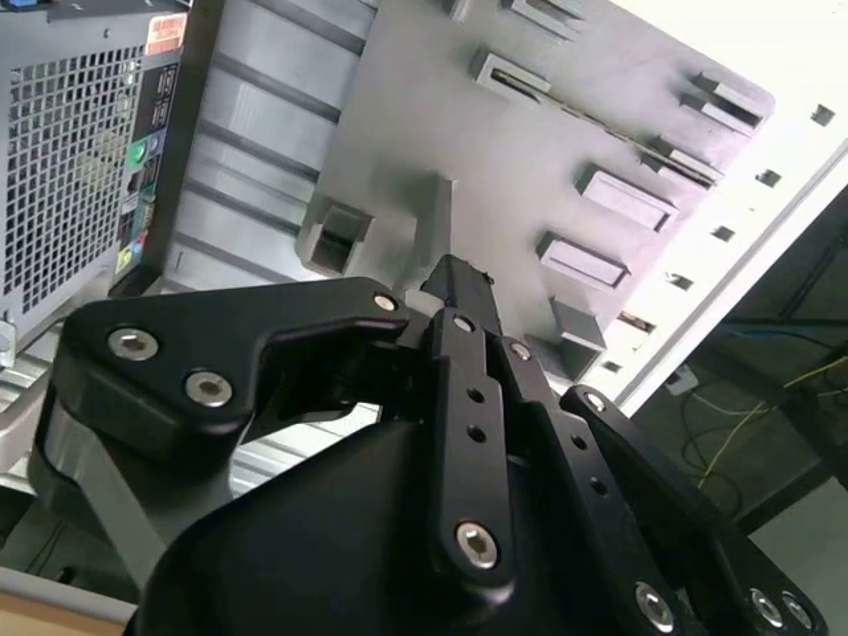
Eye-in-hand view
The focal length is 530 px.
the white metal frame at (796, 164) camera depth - 30.8 cm
